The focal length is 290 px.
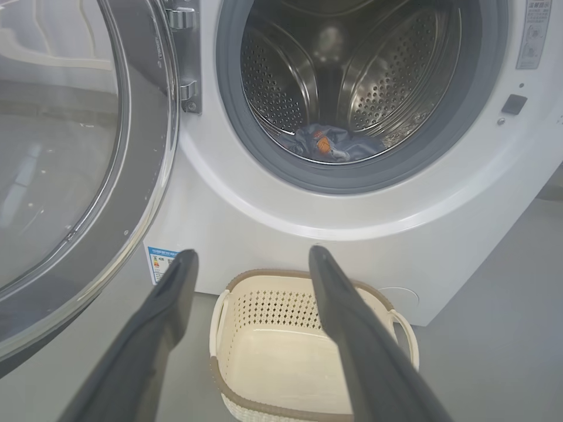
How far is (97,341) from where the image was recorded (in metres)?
0.468

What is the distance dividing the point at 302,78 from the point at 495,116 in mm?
376

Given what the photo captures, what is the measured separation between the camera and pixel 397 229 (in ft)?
1.431

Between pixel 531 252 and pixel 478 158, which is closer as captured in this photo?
pixel 478 158

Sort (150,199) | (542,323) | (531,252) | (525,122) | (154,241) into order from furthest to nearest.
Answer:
(531,252) → (542,323) → (154,241) → (525,122) → (150,199)

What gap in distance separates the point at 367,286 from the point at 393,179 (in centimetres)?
19.3

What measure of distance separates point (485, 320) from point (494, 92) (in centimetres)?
49.8

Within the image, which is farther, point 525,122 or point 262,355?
point 262,355

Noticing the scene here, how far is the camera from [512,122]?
13.70 inches

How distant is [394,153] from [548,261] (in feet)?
2.396

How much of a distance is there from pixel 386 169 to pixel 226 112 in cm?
22.6

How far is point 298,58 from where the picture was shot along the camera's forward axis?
0.577 metres

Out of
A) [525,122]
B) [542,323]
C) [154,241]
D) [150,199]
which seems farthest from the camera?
[542,323]

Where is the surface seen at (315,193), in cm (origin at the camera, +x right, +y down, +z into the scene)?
(5.0, -2.5, 42.3)

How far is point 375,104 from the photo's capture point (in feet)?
2.053

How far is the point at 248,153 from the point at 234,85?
0.091m

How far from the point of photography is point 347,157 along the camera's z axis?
1.499ft

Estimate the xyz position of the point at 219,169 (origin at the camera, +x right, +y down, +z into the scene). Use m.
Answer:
(-0.087, -0.059, 0.397)

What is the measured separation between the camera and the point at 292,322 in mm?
550

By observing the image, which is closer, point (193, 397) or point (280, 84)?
point (193, 397)

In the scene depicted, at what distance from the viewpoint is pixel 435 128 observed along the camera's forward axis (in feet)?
1.216

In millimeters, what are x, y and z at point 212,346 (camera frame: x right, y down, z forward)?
(-88, 173, 361)

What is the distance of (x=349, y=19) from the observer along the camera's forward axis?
53.2 centimetres
